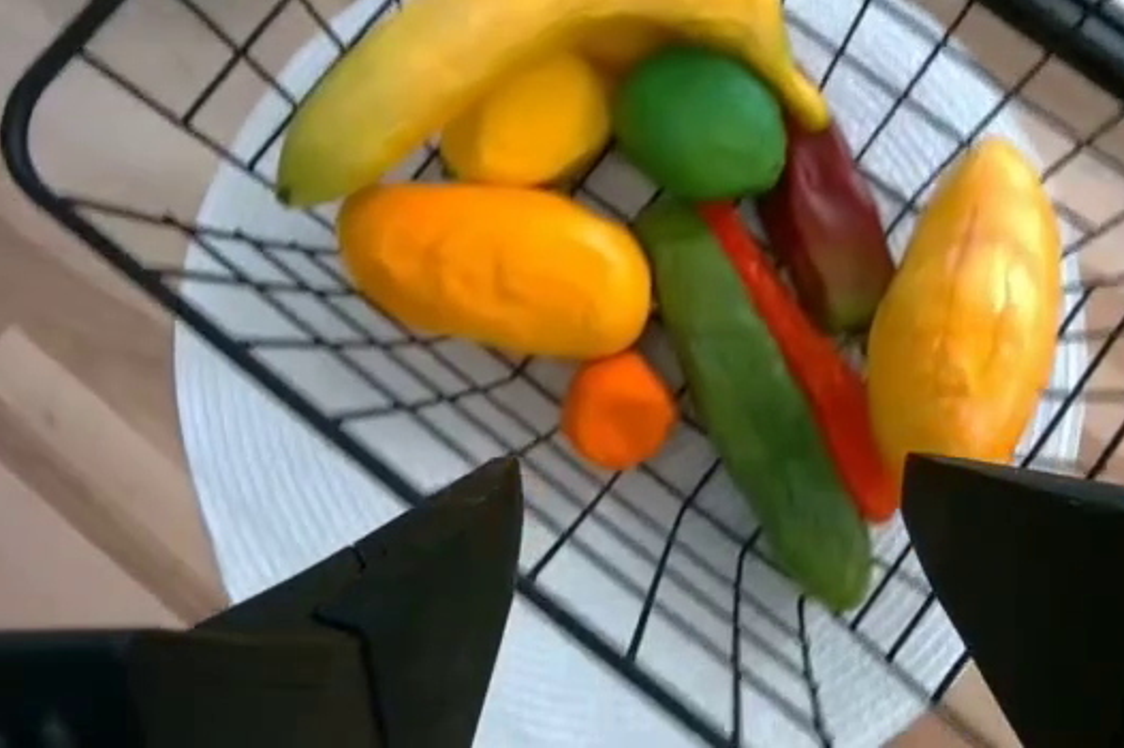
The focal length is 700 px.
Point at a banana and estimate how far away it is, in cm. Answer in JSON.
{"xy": [516, 48], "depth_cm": 22.1}
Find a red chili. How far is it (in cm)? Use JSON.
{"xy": [813, 364], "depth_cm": 24.9}
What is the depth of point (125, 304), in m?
0.289
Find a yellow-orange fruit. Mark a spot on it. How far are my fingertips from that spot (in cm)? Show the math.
Where the fingertips would meet: at (722, 481), depth: about 10.9 cm
Yellow-orange fruit: at (496, 268), depth: about 22.9 cm
Ahead = object depth - fingertip depth = 22.9 - 10.9 = 12.0 cm
Right of the fingertips: about -6.3 cm
Down from the fingertips: about -5.0 cm
Straight-line distance = sqrt(ahead^2 + right^2 + down^2) = sqrt(12.0^2 + (-6.3)^2 + (-5.0)^2) = 14.4 cm
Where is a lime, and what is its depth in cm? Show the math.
Position in the image: (699, 120)
Opposite edges: (614, 122), (783, 122)
Size in pixels = 783 - 614 = 169 px
Actual size: about 5.9 cm
Distance from the camera = focal length * actual size / size in pixels = 700 * 5.9 / 169 = 24.4 cm
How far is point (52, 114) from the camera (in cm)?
30.0
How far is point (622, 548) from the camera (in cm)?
27.6
